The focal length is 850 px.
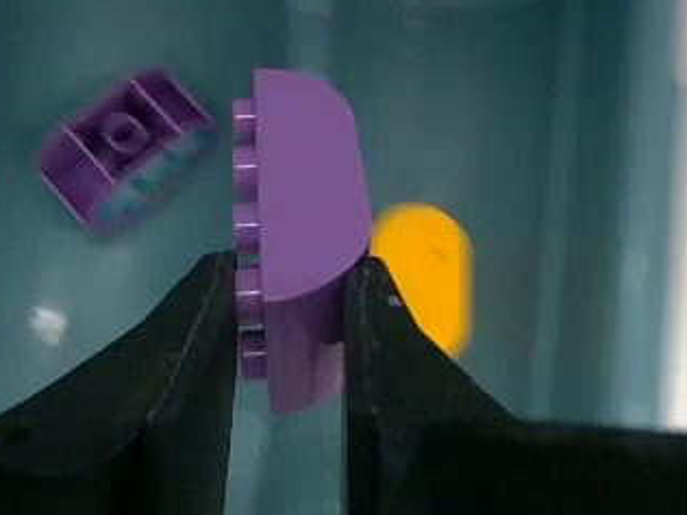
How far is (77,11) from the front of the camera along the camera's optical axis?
33.1 centimetres

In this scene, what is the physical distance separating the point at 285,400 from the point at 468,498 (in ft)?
0.382

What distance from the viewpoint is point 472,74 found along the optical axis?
386mm

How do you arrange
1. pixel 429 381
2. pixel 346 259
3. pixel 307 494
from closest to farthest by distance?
pixel 429 381 → pixel 346 259 → pixel 307 494

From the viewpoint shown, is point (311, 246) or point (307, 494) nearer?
point (311, 246)

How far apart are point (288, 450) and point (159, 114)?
0.466 ft

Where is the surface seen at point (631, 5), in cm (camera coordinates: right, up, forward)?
(11.0, 9.7, 32.1)

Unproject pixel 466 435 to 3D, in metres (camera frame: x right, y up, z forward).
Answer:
(0.005, -0.007, 0.036)

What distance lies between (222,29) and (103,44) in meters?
0.050

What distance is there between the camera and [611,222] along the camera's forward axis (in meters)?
0.310

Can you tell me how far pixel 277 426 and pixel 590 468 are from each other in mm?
322

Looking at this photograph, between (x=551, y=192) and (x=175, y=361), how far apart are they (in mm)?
276

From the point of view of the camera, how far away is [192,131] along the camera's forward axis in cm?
31.3

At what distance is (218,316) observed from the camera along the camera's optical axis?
115mm

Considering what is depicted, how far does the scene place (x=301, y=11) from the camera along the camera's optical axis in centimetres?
31.7

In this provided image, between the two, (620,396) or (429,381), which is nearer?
(429,381)

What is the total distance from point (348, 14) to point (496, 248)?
120mm

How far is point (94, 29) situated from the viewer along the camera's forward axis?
13.18 inches

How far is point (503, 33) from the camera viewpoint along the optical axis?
383 mm

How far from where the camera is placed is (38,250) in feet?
1.061

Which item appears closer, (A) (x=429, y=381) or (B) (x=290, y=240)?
(A) (x=429, y=381)

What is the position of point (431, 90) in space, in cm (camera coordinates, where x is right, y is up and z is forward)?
(3.9, 7.6, 38.0)

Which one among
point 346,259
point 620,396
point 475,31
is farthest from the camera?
point 475,31
